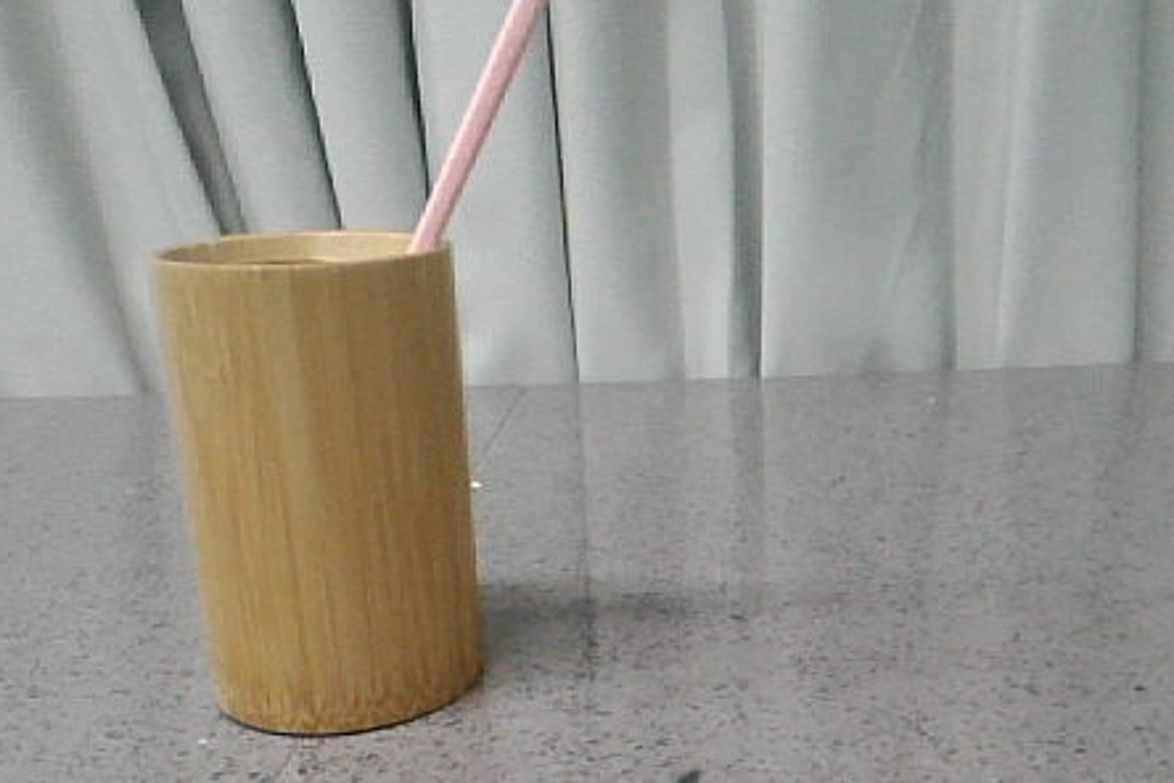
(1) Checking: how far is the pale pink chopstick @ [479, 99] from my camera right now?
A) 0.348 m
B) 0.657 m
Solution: A)
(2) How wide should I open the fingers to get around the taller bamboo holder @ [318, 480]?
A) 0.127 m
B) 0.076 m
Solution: B)
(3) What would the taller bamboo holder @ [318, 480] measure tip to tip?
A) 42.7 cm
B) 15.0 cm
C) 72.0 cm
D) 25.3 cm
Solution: B)
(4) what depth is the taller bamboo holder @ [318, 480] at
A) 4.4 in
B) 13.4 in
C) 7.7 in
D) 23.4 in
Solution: B)
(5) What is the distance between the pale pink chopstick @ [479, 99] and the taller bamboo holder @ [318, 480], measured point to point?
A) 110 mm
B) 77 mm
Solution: A)
